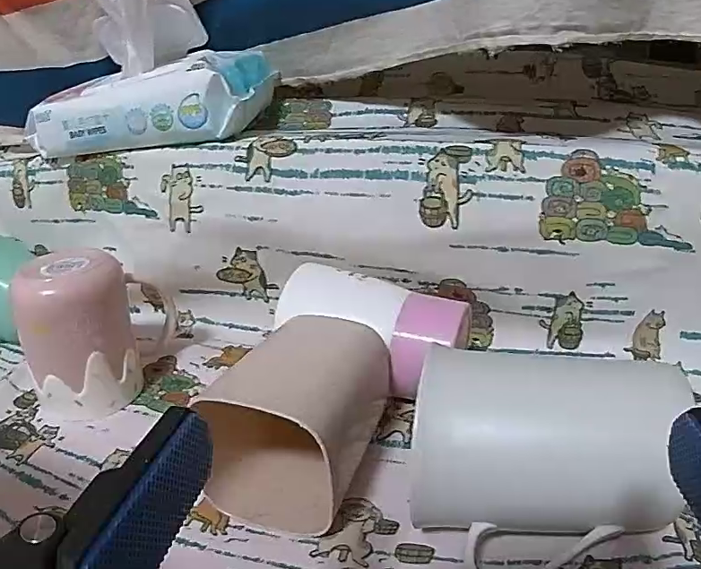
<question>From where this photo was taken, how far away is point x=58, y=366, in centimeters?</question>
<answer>approximately 30.7 cm</answer>
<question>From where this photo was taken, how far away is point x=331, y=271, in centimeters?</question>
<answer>approximately 34.1 cm</answer>
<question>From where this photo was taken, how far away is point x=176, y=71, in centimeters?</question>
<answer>approximately 38.9 cm</answer>
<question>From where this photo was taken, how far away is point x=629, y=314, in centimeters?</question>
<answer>approximately 35.9 cm</answer>
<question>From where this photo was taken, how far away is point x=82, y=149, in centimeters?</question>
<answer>approximately 41.6 cm</answer>
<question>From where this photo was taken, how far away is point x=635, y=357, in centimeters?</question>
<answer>approximately 36.8 cm</answer>
